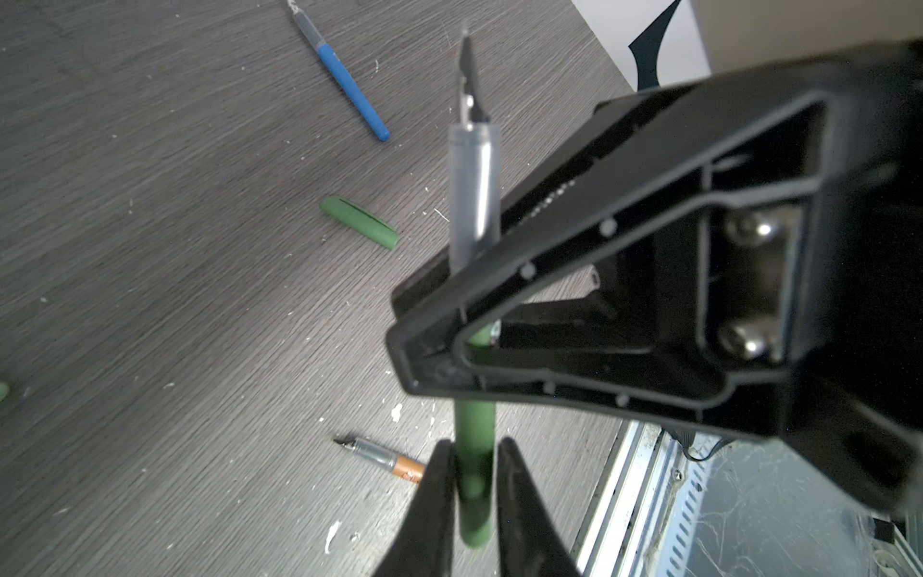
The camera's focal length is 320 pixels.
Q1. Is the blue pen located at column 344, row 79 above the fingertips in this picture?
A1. yes

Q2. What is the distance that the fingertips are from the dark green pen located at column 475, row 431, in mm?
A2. 23 mm

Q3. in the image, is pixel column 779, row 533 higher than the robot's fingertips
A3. no

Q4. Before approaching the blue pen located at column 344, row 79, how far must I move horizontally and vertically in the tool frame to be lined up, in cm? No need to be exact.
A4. left 10 cm, up 10 cm

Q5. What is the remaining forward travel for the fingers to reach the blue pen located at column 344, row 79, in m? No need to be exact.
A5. 0.24 m

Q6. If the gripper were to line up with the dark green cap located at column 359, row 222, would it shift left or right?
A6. left

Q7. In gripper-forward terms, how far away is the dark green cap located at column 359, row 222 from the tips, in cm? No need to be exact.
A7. 17 cm

